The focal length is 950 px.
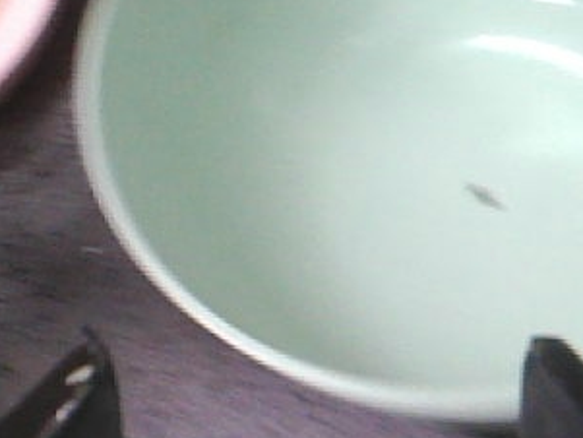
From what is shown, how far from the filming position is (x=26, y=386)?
0.321 metres

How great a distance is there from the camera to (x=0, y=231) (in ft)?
1.157

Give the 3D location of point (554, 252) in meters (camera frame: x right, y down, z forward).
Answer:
(0.081, 0.010, 0.291)

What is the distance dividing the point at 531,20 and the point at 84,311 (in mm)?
182

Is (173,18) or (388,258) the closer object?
(173,18)

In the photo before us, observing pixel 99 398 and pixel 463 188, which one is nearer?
pixel 99 398

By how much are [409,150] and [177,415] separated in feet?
0.375

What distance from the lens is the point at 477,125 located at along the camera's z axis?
12.49 inches

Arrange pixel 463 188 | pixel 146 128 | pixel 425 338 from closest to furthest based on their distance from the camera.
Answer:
pixel 146 128 < pixel 425 338 < pixel 463 188

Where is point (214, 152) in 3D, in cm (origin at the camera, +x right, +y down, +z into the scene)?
(-2.4, -2.0, 28.8)

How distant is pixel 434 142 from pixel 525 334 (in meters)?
0.074

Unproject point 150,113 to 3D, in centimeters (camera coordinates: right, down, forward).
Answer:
(-4.0, -3.0, 26.7)

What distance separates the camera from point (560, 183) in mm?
301

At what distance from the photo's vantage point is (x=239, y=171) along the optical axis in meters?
0.294

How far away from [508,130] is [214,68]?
100 millimetres

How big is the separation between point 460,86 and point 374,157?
3.9 centimetres

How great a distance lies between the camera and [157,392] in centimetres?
30.9

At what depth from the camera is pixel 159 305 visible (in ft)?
1.061

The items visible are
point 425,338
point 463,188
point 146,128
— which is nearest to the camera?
point 146,128

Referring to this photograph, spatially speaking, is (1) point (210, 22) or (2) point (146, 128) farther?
(1) point (210, 22)

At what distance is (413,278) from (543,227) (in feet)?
0.143

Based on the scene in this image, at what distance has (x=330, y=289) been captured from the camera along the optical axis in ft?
0.962

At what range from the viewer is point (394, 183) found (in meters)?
0.314
